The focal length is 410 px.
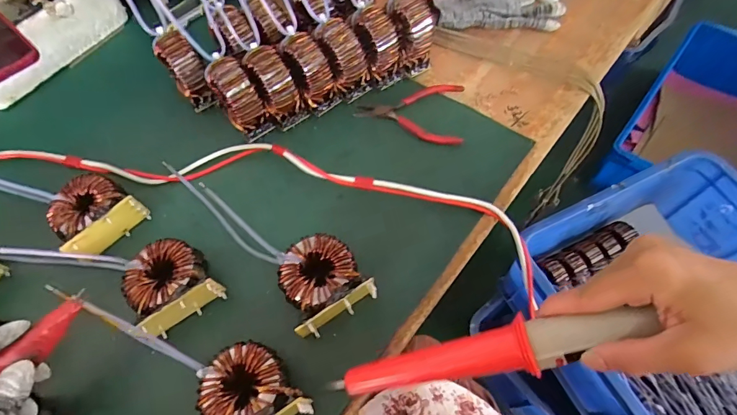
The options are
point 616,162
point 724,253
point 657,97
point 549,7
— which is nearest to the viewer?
point 549,7

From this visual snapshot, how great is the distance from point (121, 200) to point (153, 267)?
81mm

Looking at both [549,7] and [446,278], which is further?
[549,7]

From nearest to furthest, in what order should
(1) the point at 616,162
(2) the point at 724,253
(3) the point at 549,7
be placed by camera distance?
(3) the point at 549,7 → (2) the point at 724,253 → (1) the point at 616,162

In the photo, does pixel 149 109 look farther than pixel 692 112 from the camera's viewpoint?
No

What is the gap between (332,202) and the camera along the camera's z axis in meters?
0.435

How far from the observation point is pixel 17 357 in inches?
11.96

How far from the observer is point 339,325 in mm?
371

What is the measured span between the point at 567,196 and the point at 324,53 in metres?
0.909

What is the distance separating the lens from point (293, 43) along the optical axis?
17.03 inches

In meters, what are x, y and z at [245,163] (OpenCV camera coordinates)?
(-0.132, -0.047, 0.439)

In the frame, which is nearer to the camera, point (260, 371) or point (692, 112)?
point (260, 371)

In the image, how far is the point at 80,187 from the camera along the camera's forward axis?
16.31 inches

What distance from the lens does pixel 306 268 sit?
1.187 ft

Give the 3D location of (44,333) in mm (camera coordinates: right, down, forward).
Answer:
(-250, 97, 317)

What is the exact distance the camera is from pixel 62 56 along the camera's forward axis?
54.0cm

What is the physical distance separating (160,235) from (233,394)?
19.5 centimetres

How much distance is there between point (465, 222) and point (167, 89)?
0.424 metres

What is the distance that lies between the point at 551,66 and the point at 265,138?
1.143 feet

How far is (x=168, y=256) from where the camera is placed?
372mm

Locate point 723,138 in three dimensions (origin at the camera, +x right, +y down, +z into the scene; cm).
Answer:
(86.0, -16.8, 99.4)

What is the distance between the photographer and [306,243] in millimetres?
371

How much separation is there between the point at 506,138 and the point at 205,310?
1.160ft
